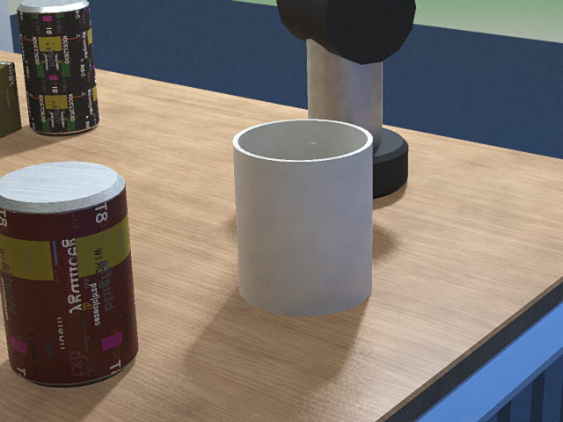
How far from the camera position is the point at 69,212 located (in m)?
0.587

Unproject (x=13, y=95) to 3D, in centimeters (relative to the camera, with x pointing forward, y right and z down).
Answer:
(107.0, -25.3, -10.9)

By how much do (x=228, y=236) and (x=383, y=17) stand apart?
200 mm

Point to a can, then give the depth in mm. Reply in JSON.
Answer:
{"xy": [67, 273], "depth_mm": 598}

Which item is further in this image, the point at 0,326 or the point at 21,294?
the point at 0,326

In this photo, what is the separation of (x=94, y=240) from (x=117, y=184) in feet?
0.114

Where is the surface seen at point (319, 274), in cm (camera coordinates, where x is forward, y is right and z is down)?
(69.1, 2.3, 3.9)

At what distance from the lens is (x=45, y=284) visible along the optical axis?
600 millimetres

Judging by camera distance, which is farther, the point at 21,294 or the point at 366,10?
the point at 366,10

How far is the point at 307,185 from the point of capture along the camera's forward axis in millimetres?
669

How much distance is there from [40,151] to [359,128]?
1.317 feet

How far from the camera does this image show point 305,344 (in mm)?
667

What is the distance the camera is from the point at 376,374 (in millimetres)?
631

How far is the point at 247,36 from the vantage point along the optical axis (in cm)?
573.9

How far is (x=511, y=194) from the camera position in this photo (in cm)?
88.9

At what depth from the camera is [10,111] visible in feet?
3.508

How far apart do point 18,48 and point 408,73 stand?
1.984 metres

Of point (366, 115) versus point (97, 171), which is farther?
point (366, 115)
